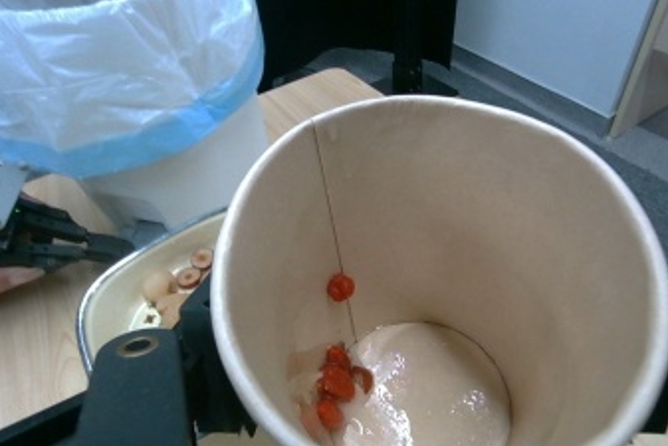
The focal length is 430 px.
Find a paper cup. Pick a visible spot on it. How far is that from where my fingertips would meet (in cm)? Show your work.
Where the fingertips would meet: pixel (413, 255), depth ≈ 11.2 cm
Paper cup: pixel (484, 228), depth ≈ 11.8 cm
Forward = object depth - fingertip depth = 11.8 - 11.2 = 0.6 cm
Right of the fingertips ≈ 2.0 cm
Down from the fingertips ≈ -0.7 cm
Distance = √(forward² + right² + down²) = √(0.6² + 2.0² + (-0.7)²) = 2.2 cm
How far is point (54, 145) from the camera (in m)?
0.320
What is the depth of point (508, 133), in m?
0.093
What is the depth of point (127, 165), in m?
0.334
